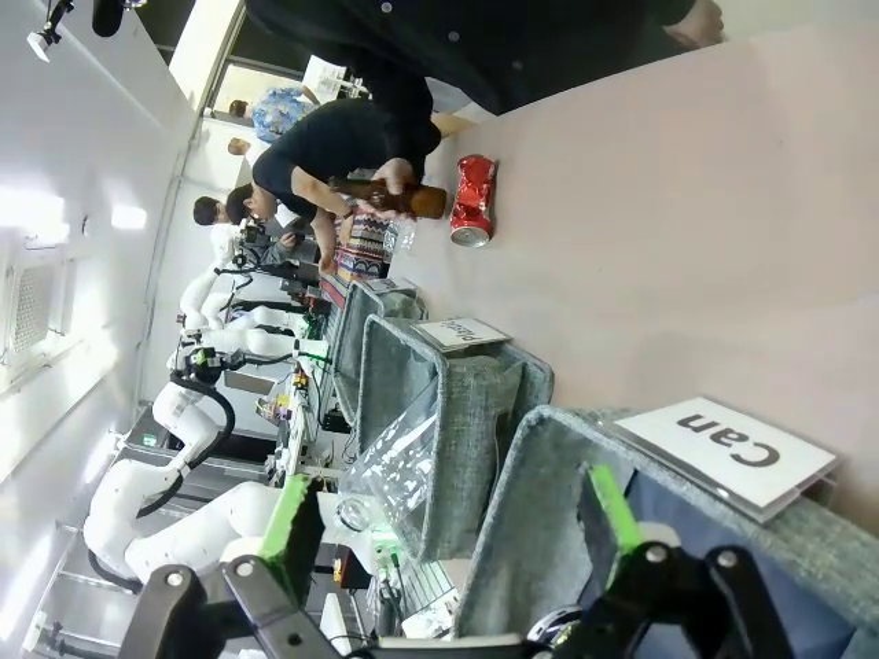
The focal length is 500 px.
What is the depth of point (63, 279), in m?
2.665
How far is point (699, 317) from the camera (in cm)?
30.6
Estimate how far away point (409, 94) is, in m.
0.765
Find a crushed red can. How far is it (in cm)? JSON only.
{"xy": [471, 223], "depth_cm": 62.0}
